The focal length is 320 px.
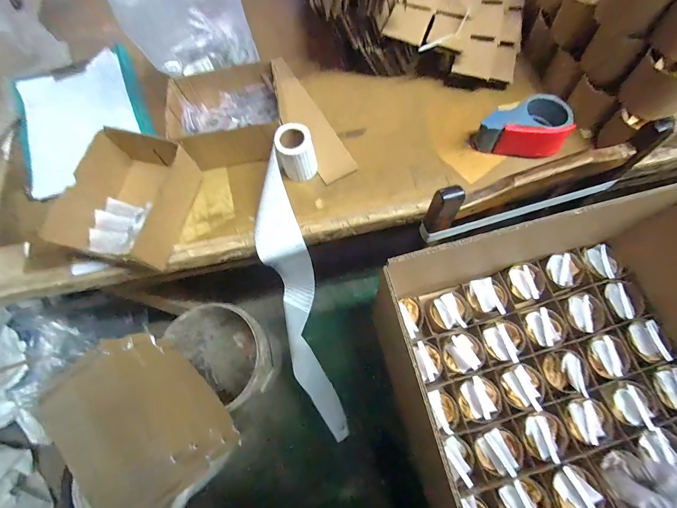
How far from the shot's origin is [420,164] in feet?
1.97

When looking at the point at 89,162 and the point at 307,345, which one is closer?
the point at 89,162

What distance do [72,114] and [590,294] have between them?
3.888ft

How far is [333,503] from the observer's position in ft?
3.70

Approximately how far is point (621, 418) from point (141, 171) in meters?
1.07

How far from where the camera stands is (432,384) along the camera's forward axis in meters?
0.67

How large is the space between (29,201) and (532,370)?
3.472 feet

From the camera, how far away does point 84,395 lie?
2.355 ft

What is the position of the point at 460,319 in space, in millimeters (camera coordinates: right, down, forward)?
(275, 147, 714)

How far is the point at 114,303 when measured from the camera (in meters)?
1.03

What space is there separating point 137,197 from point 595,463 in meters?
1.02

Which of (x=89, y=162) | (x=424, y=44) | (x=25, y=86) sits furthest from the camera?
(x=25, y=86)

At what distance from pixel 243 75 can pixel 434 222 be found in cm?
46.8

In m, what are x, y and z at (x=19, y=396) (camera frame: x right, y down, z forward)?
(-0.799, 0.356, 0.793)

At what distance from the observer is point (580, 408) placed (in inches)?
25.27

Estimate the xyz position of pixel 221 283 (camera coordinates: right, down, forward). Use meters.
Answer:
(-0.450, 0.113, 1.219)

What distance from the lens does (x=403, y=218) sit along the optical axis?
570 millimetres

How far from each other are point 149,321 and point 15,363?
355mm

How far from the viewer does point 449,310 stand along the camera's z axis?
719 mm

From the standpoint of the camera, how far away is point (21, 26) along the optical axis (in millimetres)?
652

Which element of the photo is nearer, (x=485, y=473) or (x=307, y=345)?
(x=485, y=473)

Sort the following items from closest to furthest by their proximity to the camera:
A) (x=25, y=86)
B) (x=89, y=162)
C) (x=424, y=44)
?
(x=89, y=162)
(x=424, y=44)
(x=25, y=86)

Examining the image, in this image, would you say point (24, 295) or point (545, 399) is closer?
point (24, 295)
